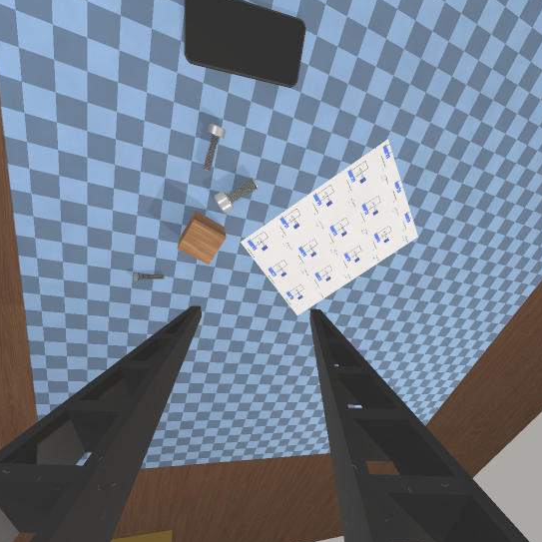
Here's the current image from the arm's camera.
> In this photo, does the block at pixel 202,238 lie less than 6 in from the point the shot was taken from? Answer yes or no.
No.
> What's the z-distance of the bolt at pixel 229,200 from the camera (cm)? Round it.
39
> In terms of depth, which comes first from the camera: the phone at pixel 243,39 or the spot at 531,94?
phone at pixel 243,39
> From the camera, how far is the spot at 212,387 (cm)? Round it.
59
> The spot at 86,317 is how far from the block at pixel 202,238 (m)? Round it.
0.27
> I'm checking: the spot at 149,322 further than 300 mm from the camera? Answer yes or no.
Yes.
